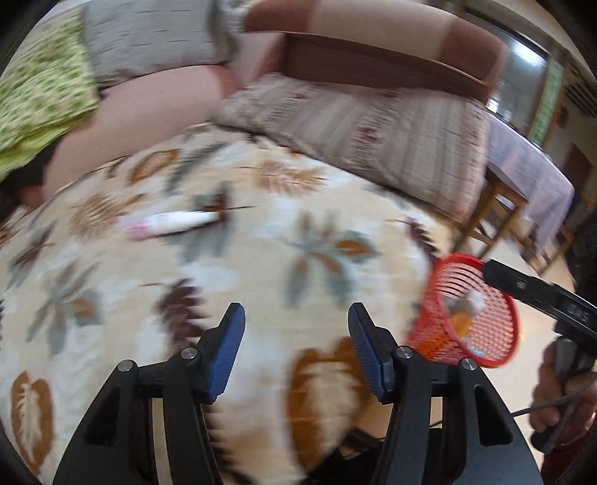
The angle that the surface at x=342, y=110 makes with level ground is 25°.
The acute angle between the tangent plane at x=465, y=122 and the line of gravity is 45°.
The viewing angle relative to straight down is 44°.
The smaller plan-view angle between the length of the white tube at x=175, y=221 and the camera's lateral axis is 15°.
